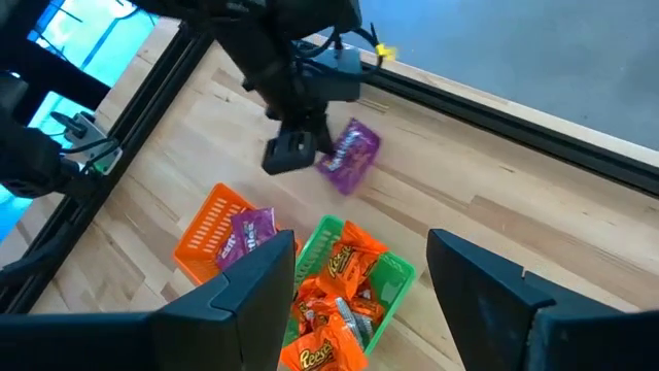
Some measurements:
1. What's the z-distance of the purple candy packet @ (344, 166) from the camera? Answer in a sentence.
It's roughly 41.6 cm from the lens.
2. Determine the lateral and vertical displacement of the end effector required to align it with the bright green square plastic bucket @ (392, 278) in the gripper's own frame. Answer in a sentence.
Go 5.0 cm right and 16.7 cm down.
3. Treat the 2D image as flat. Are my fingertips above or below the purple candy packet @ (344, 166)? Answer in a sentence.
In the 2D image, the fingertips are below the purple candy packet @ (344, 166).
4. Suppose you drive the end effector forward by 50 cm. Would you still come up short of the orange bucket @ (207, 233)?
nope
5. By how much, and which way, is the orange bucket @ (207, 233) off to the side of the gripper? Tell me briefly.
Around 18.4 cm left.
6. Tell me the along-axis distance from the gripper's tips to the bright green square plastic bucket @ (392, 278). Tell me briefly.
Looks like 21.2 cm.
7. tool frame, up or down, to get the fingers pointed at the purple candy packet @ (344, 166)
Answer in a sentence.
Go down.
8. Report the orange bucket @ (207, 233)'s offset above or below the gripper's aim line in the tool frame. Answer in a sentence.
You'd move 15.8 cm down.
